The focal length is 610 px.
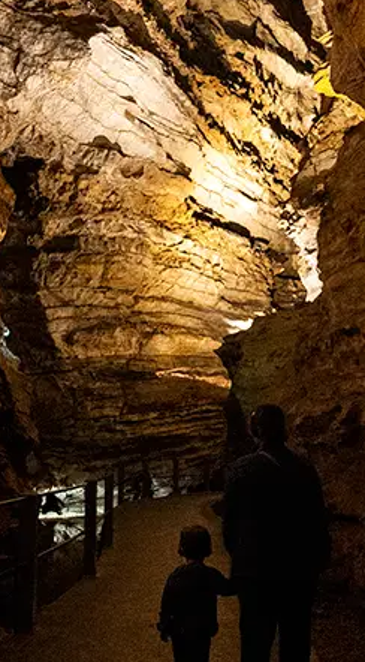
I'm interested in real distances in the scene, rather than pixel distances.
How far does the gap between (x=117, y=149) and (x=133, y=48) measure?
2.46 meters

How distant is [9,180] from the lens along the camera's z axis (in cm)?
1572

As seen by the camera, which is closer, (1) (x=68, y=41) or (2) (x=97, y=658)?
(2) (x=97, y=658)

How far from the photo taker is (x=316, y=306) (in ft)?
27.0

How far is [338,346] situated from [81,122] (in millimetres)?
10168

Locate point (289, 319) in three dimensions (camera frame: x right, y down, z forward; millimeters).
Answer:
(2897, -328, 16581)

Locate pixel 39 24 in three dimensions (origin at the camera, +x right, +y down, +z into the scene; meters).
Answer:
(-3.25, -6.97, 13.56)

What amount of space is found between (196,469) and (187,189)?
7.92 metres

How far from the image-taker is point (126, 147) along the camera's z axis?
15472 millimetres

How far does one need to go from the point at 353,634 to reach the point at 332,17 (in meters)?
6.04

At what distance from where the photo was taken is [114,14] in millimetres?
14270

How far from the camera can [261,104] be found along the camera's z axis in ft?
57.0

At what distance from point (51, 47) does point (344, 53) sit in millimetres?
9265

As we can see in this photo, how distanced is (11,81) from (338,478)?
457 inches

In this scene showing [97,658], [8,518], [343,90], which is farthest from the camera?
[8,518]

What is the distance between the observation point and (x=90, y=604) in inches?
230

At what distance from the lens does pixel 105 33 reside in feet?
44.9

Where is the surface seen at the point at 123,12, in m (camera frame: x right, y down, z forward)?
(-1.44, -7.73, 14.47)

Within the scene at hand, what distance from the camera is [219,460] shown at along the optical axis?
1797cm

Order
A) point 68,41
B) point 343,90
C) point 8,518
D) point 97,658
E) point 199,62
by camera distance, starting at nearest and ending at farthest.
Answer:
1. point 97,658
2. point 343,90
3. point 8,518
4. point 68,41
5. point 199,62

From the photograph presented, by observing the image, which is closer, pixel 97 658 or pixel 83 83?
pixel 97 658

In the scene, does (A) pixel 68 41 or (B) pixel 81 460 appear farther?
(B) pixel 81 460

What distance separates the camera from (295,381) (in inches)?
329
